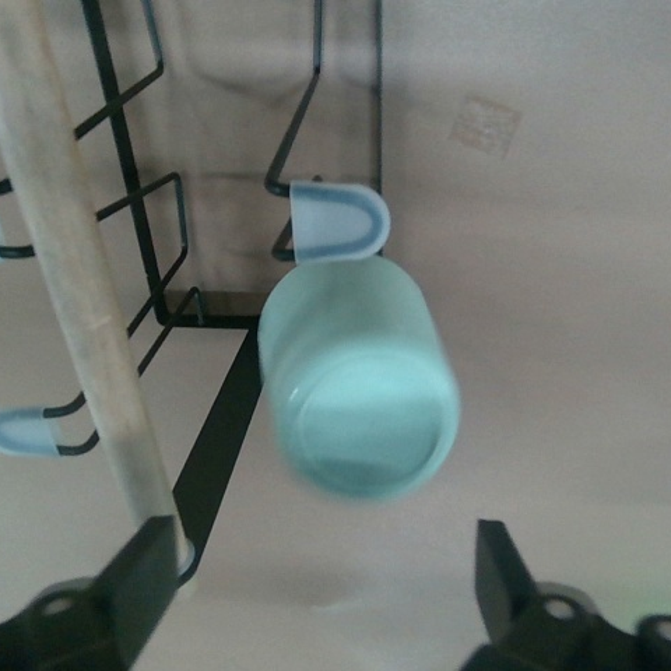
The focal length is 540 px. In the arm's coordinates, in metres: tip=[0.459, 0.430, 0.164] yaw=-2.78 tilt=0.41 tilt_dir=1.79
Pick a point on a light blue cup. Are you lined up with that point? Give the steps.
Light blue cup: pixel (358, 376)
Spot straight below the gripper: (339, 474)
Offset right in the image ≈ 0.007 m
Offset up in the image ≈ 0.037 m
Image right, in the arm's axes = (cos(yaw), sin(yaw)) = (cos(-2.78), sin(-2.78)) = (-0.935, -0.354)
Image up, in the arm's axes = (-sin(yaw), cos(yaw)) = (0.354, -0.935)
Move = offset right × image right + offset up × image up = 0.007 × (-0.935, -0.354) + 0.037 × (0.354, -0.935) = (0.007, -0.037) m
New position = tip + move = (0.459, 0.430) + (0.007, -0.037) = (0.466, 0.393) m
Length of the move = √(0.007² + (-0.037)²) = 0.038 m
Lined up (within 0.02 m)? 0.038 ≥ 0.02, so no
